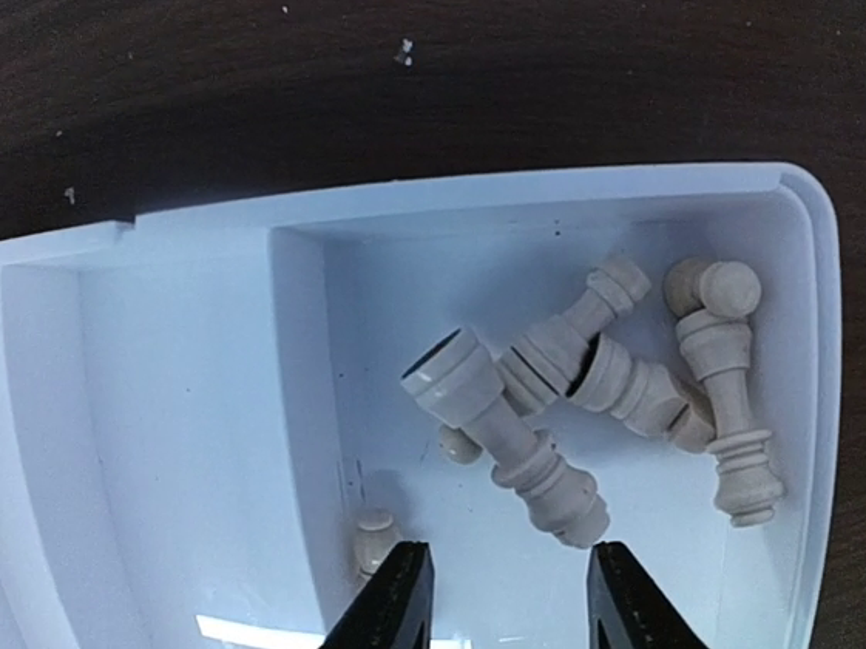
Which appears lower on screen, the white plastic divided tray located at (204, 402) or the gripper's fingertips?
the gripper's fingertips

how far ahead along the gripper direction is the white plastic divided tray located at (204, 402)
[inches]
1.4 inches

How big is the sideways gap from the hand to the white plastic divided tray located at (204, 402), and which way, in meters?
0.079 meters left

